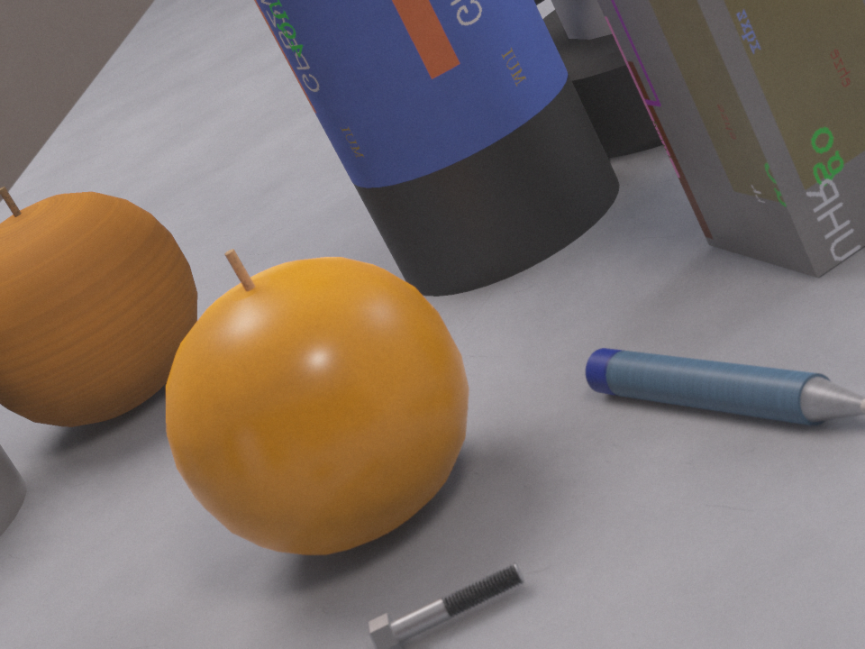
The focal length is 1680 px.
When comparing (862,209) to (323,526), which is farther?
(862,209)

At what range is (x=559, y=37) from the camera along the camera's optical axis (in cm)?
58.5

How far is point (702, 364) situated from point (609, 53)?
7.32 inches

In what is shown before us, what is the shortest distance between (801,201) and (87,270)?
0.23 m

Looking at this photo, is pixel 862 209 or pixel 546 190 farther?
pixel 546 190

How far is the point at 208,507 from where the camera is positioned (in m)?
0.39

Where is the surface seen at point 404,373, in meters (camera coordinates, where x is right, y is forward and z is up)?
(-0.006, 0.375, -0.011)

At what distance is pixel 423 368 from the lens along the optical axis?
1.243ft

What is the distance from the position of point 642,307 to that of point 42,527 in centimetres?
19.7

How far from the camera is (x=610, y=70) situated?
0.54 meters

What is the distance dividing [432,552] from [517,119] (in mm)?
160

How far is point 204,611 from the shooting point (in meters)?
0.41

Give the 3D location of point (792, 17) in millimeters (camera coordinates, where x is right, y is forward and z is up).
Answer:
(85, 396, 72)

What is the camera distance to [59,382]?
1.741 ft

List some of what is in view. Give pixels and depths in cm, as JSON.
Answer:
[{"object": "bolt", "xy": [441, 609], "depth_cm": 35.2}]

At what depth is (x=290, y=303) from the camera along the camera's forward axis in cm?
37.8

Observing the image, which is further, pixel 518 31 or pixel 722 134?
pixel 518 31

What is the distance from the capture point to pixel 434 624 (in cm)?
35.3
